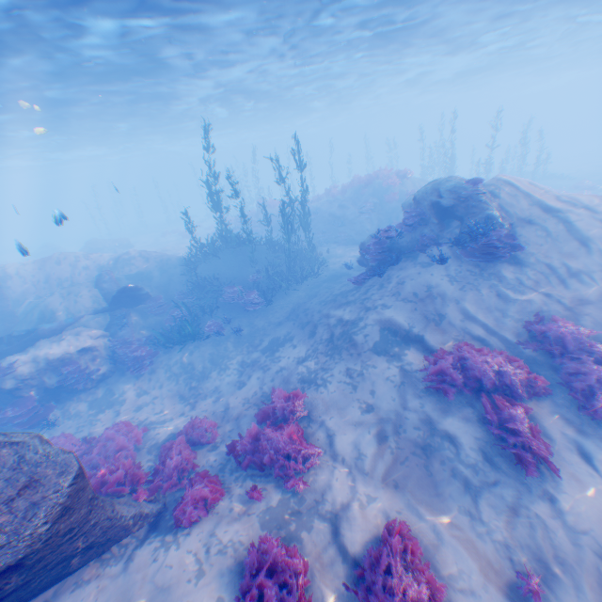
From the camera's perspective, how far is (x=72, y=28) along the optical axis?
12.6 metres

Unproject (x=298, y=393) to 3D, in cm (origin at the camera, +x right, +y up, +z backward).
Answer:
(-7, -278, -904)

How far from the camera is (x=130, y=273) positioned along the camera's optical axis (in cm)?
1869

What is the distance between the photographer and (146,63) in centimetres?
1736

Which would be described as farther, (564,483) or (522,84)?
(522,84)

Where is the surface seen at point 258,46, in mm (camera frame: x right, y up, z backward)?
(-2522, 14991, -17734)

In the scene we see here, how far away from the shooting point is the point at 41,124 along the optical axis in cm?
2634

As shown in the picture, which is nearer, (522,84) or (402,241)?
(402,241)

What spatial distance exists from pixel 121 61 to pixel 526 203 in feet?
69.4

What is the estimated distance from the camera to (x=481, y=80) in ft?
144

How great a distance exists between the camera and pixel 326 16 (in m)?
15.5

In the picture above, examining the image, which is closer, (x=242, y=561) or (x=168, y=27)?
(x=242, y=561)

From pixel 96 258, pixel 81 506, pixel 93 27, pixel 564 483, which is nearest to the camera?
pixel 81 506

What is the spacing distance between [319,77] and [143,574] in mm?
33158

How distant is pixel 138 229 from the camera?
52.7 m

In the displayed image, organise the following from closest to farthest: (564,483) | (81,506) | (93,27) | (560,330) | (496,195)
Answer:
1. (81,506)
2. (564,483)
3. (560,330)
4. (496,195)
5. (93,27)

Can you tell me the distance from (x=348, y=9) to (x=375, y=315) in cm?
1593

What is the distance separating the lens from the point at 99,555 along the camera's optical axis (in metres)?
5.84

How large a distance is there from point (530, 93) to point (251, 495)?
110129 millimetres

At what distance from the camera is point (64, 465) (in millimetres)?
5422

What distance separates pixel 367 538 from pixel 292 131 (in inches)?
2974

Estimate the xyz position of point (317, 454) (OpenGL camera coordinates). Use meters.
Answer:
(0.39, -3.67, -7.19)

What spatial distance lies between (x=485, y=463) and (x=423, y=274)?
603 cm
